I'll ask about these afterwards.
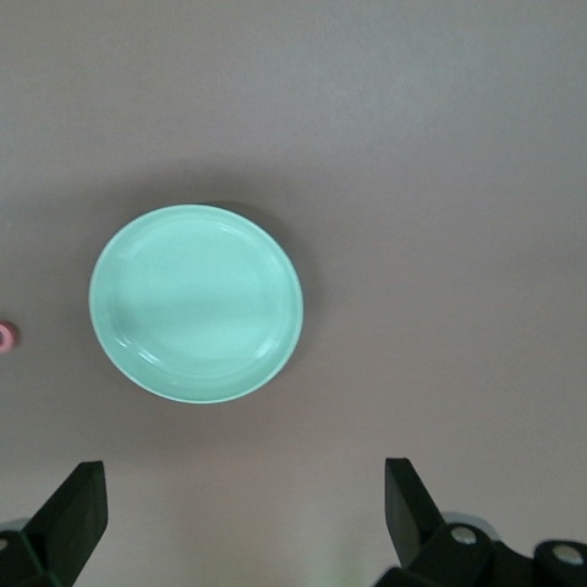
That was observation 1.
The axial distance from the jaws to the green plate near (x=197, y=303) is 30 centimetres.
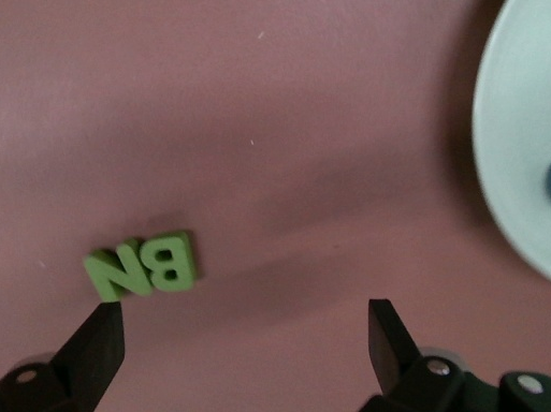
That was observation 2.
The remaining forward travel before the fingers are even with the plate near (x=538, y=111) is 4 centimetres.
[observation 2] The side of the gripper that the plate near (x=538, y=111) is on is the right.
